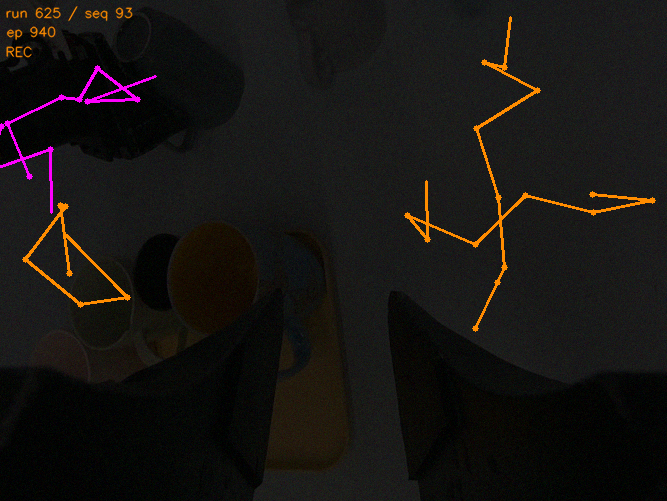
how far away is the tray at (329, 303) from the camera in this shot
I'd estimate 37.1 centimeters.

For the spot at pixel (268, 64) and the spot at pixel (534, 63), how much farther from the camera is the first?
It's 10.1 centimeters deeper.

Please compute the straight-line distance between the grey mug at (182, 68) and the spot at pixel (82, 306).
They're about 24.7 centimeters apart.

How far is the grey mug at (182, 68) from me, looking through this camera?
Estimated at 37.4 centimeters.

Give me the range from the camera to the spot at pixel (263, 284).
Estimated at 27.9 centimeters.

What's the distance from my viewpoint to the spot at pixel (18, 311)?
55.7 centimeters from the camera.

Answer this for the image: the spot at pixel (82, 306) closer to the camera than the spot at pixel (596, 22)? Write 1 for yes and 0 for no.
0

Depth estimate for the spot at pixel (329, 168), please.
It's about 39.4 centimeters away.

